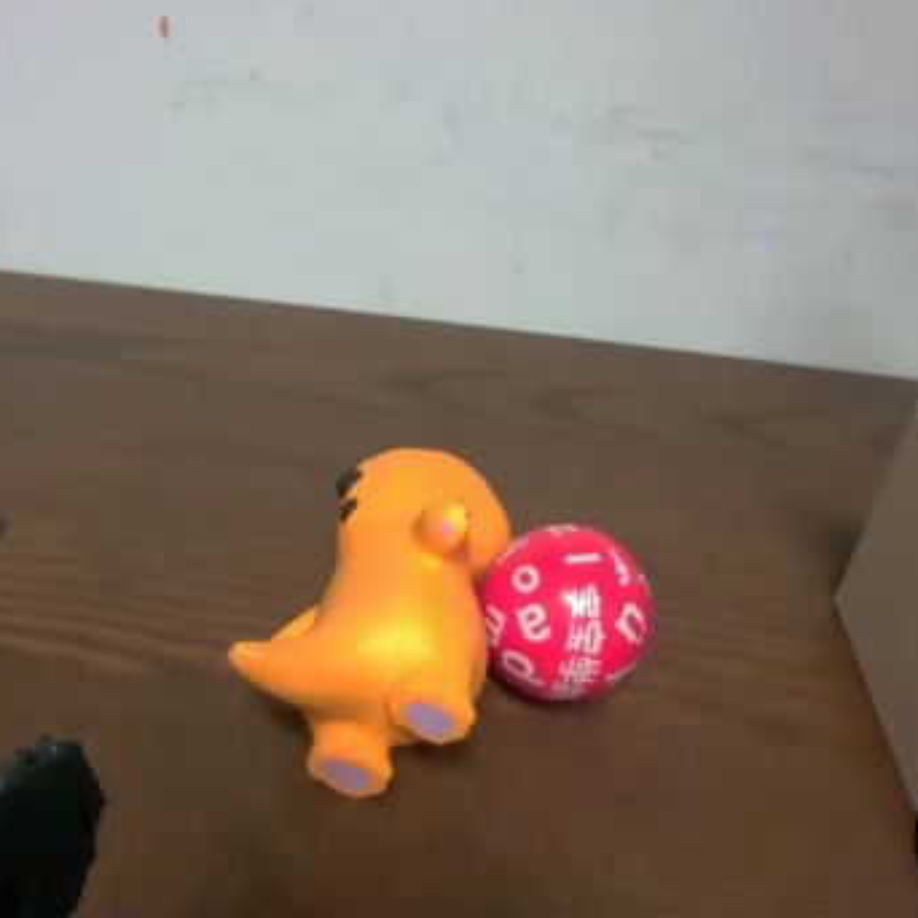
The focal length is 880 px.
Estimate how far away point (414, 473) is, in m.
0.335
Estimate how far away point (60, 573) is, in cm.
35.4
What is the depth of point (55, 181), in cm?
56.6
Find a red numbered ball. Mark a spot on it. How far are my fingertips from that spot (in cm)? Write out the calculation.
Where the fingertips would meet: pixel (485, 789), depth: about 9.5 cm
Red numbered ball: pixel (567, 597), depth: about 29.2 cm
Forward = object depth - fingertip depth = 29.2 - 9.5 = 19.7 cm
Right of the fingertips: about 2.5 cm
Down from the fingertips: about 0.5 cm
Distance = sqrt(forward^2 + right^2 + down^2) = sqrt(19.7^2 + 2.5^2 + 0.5^2) = 19.9 cm
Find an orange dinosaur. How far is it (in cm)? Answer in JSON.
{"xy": [374, 661], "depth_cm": 25.3}
